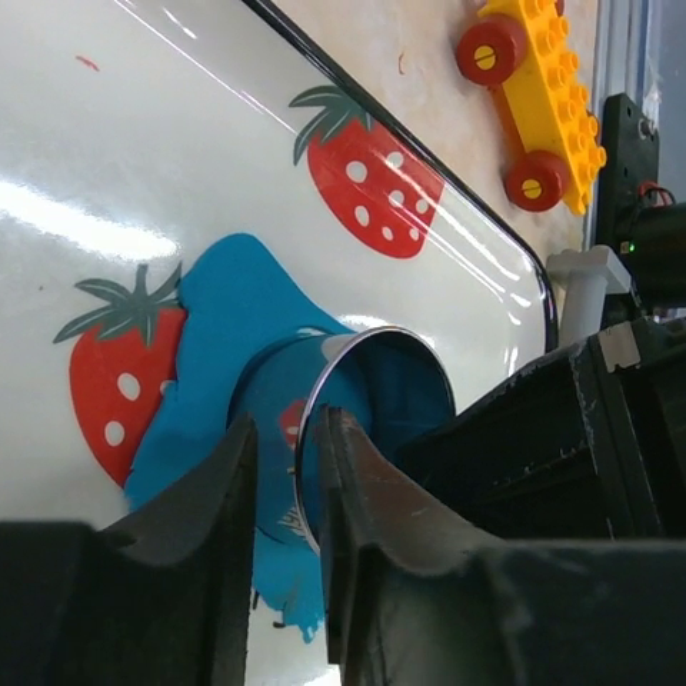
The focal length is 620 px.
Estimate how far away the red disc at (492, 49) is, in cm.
26.4
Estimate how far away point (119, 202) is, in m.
0.16
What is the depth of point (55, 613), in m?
0.03
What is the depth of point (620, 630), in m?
0.03
